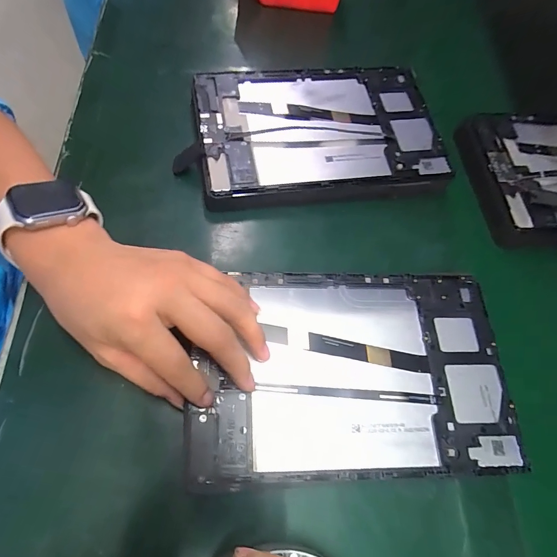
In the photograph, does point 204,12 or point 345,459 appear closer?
point 345,459

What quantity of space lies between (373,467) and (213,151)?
0.941 feet

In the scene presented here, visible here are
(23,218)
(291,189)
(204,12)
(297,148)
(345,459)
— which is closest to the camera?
(23,218)

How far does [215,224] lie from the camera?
1.106 ft

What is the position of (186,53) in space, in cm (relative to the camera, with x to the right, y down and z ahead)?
(-10.9, -26.2, 40.1)

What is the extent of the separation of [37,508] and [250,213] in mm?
279

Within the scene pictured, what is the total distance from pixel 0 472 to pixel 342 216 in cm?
34.5

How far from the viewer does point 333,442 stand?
0.25 metres

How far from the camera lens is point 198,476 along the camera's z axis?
0.22 meters

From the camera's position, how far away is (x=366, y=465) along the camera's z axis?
24.2 centimetres

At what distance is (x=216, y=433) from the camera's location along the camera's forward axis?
0.23 metres

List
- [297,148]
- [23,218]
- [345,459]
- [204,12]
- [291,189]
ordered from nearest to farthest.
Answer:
[23,218] → [345,459] → [291,189] → [297,148] → [204,12]

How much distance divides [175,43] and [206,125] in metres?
0.18

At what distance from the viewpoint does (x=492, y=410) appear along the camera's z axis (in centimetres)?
27.3

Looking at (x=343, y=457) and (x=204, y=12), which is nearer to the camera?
(x=343, y=457)

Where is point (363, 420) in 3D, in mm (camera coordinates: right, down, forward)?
(60, 102, 254)

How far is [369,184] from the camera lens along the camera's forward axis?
33.9 centimetres

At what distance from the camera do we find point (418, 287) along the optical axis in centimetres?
30.1

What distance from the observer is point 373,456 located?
24.6 centimetres

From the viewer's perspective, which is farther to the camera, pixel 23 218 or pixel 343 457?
pixel 343 457

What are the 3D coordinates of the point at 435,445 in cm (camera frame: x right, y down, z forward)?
(10.9, 11.8, 25.6)

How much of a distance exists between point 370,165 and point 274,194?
4.06 inches

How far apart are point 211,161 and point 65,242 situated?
0.15 m
